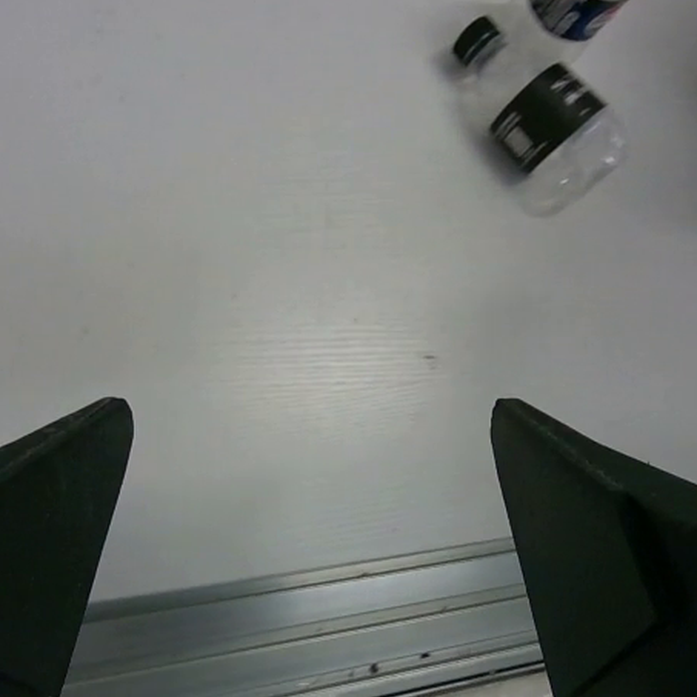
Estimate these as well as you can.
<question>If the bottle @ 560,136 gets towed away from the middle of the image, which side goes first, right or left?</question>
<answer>Right.</answer>
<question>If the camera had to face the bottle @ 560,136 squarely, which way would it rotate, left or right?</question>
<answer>Right.</answer>
